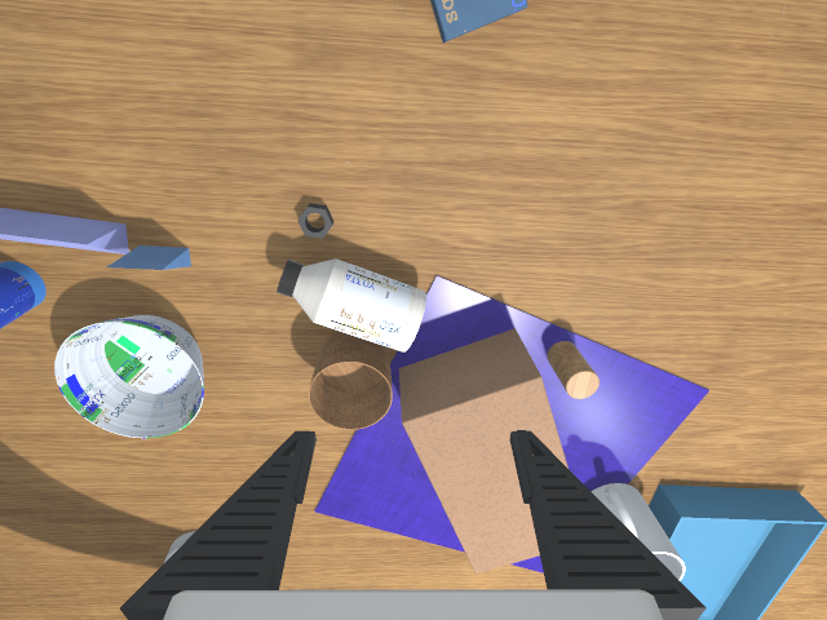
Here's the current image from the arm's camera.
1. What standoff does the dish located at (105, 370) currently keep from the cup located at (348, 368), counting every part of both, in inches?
4 in
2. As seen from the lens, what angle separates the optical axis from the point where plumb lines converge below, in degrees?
26°
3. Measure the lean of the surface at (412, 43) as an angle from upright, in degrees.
90°
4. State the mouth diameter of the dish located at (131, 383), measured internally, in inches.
5 in
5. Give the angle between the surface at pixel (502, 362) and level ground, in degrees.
90°
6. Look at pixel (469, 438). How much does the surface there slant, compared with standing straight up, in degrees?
90°
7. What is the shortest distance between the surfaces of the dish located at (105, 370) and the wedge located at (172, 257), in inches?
2 in
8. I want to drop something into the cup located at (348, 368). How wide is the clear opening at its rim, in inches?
3 in
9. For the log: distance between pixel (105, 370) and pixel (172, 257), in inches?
6 in
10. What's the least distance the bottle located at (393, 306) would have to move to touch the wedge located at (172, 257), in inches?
3 in
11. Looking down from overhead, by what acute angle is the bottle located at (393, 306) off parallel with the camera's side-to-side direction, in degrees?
23°
